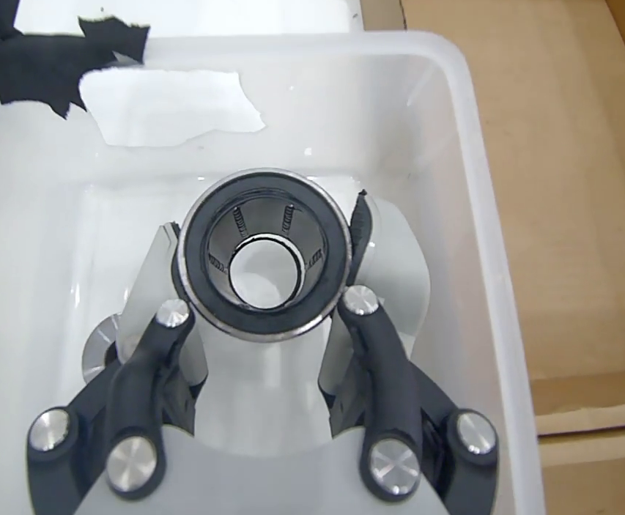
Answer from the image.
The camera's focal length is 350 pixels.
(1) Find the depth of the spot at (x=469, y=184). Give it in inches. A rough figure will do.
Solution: ~5 in
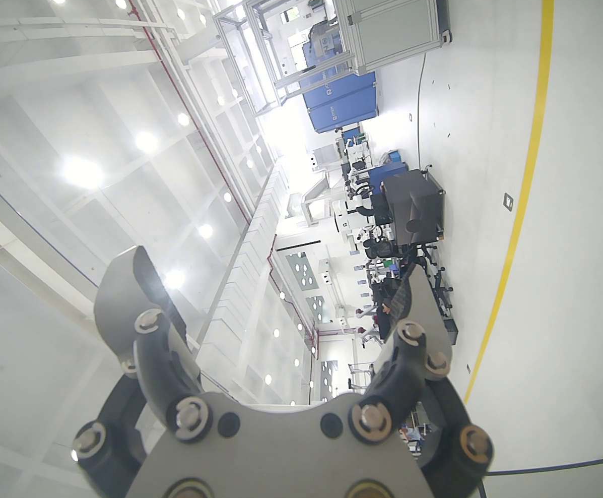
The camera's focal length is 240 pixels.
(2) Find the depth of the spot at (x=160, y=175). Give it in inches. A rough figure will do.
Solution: ~169 in
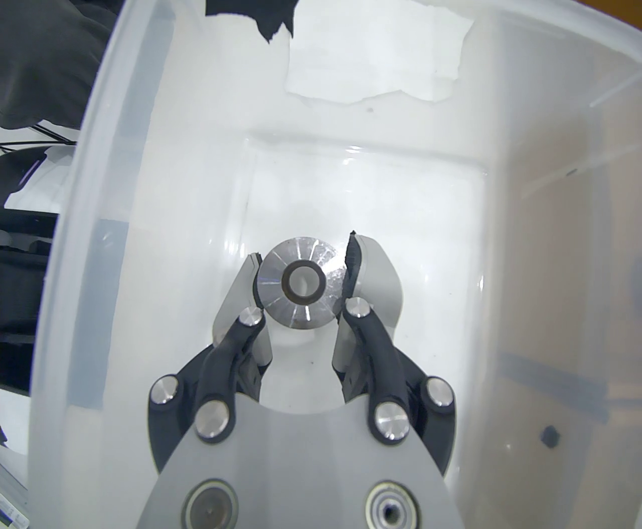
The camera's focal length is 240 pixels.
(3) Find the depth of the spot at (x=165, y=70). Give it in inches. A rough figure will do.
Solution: ~3 in
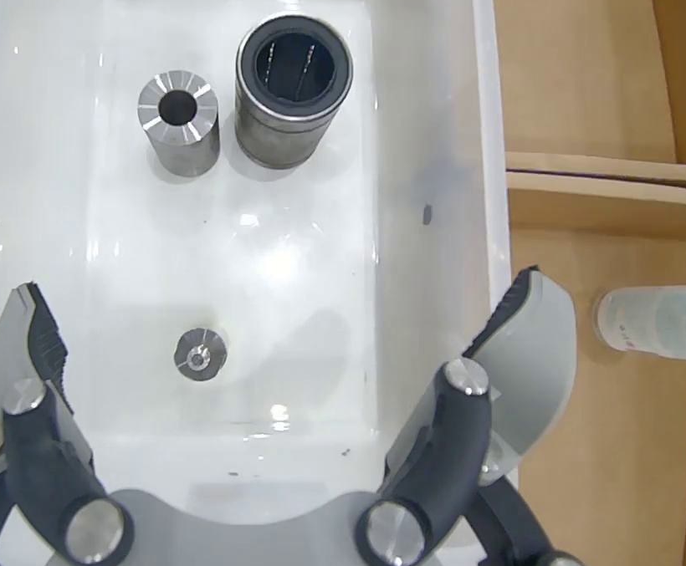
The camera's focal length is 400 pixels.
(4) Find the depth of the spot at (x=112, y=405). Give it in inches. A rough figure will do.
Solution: ~8 in
